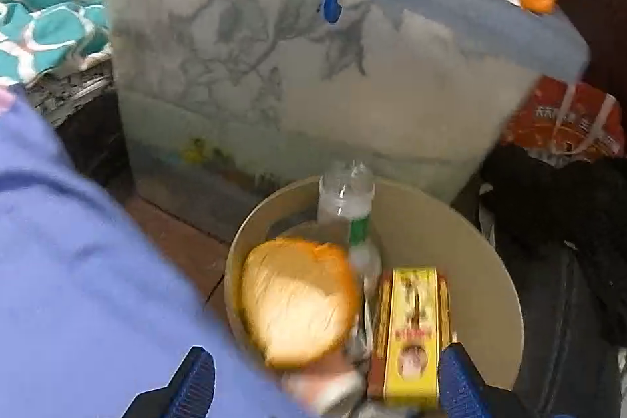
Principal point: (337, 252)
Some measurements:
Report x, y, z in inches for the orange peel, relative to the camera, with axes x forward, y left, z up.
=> 10.0, 0.8, -1.2
